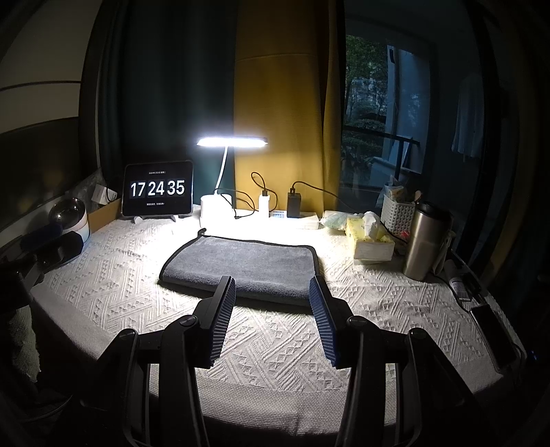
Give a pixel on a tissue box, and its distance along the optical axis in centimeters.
(371, 240), 41.3 cm

